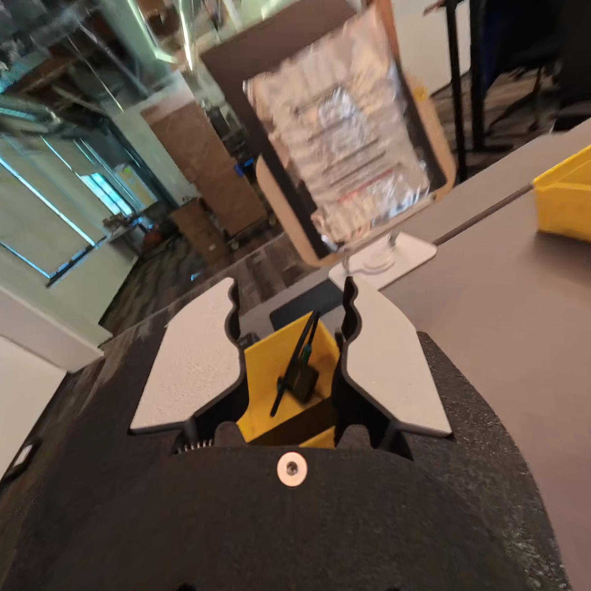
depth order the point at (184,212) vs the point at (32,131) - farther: The point at (32,131)
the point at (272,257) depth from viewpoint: 263 centimetres
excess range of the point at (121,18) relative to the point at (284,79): 283 centimetres
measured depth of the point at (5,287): 222 centimetres
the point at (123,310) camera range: 358 centimetres
